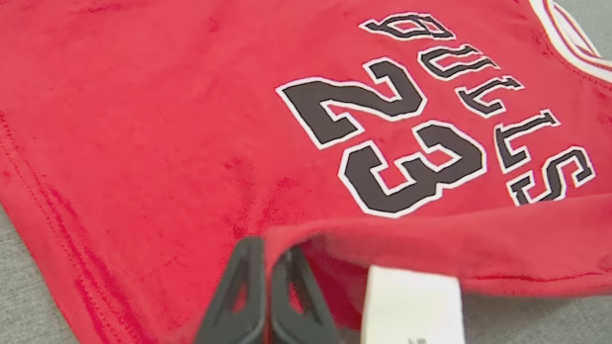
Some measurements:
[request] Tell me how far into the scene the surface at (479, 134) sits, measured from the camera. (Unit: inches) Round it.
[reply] 11 inches
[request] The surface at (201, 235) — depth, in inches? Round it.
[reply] 7 inches
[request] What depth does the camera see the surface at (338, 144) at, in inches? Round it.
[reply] 10 inches
